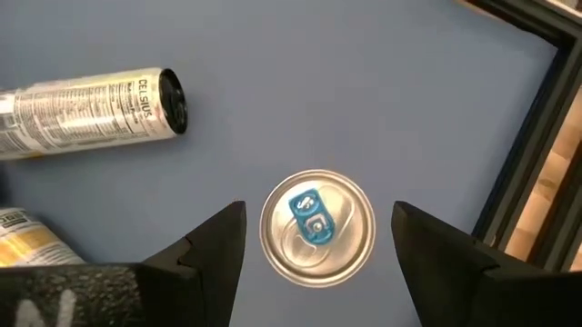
(1) how far away is the can at 120,108 from the camera in this shot
Solution: 216 mm.
(2) You're looking through the wrist camera. How would you move to aim straight at the can at 120,108?
Solution: 140 mm left and 18 mm up.
